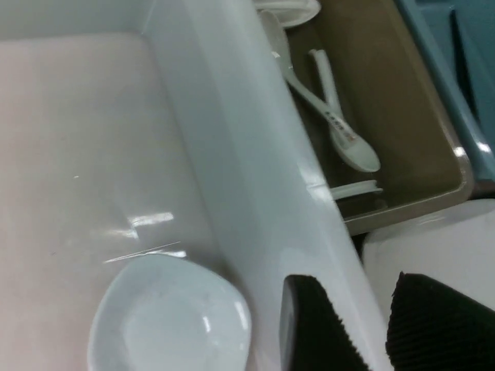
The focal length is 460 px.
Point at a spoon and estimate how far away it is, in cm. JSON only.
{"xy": [356, 151], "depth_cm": 49.2}
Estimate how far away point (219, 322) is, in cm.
39.3
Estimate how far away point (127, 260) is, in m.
0.404
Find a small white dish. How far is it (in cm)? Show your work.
Location: (172, 326)
Opposite edges: (96, 313), (249, 313)
Size in the image = 249 - 96 = 153 px
True size: about 12.3 cm
Distance = focal length * true size / size in the image = 460 * 12.3 / 153 = 37.0 cm
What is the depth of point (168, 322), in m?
0.393
